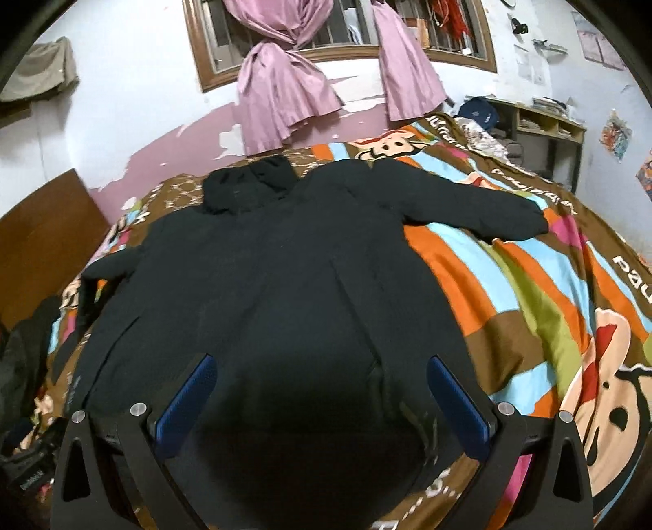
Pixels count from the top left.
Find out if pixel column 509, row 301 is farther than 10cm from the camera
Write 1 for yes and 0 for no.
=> 1
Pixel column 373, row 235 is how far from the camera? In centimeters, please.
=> 30.0
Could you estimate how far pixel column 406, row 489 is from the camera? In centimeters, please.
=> 12.2
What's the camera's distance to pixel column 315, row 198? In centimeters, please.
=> 43.0
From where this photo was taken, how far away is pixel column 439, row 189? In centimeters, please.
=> 40.6
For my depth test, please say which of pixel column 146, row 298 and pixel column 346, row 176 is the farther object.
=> pixel column 346, row 176
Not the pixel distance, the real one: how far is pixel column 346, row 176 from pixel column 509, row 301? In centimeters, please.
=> 35.2
